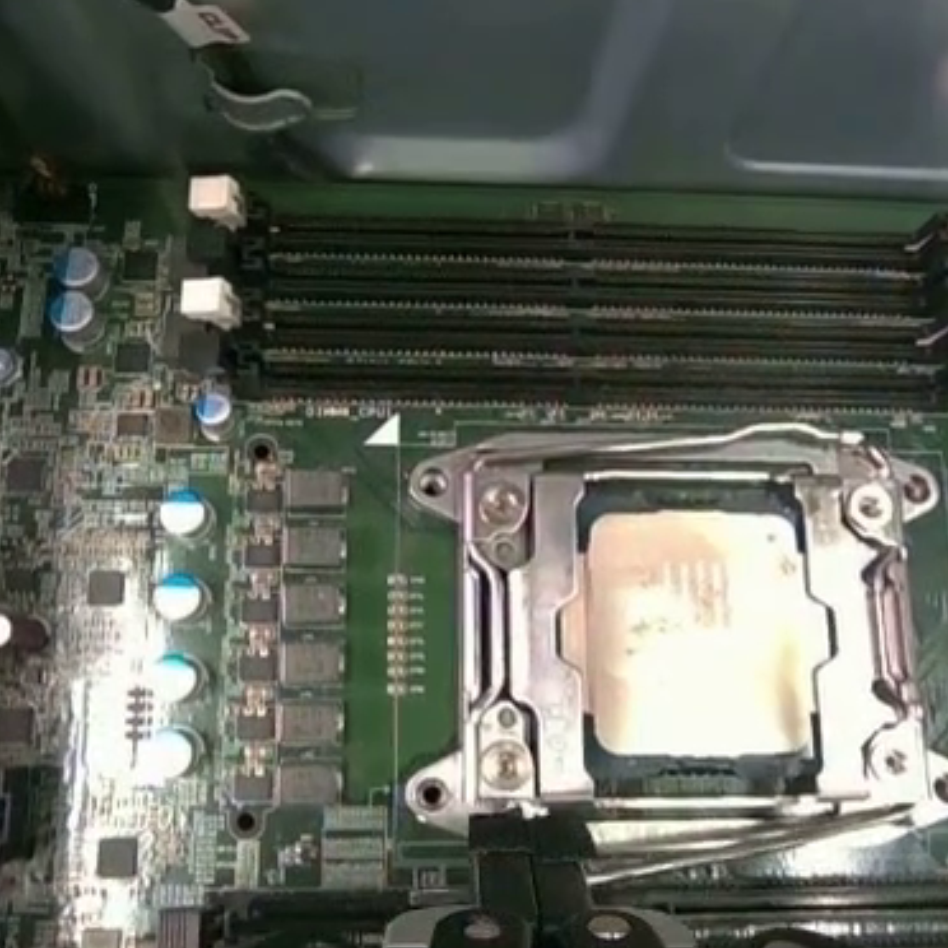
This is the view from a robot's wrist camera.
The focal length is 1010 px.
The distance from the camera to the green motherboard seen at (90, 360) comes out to 19.4 centimeters.
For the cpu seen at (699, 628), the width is 4.6 centimeters.
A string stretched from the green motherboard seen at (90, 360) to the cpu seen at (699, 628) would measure 12.5 centimeters.
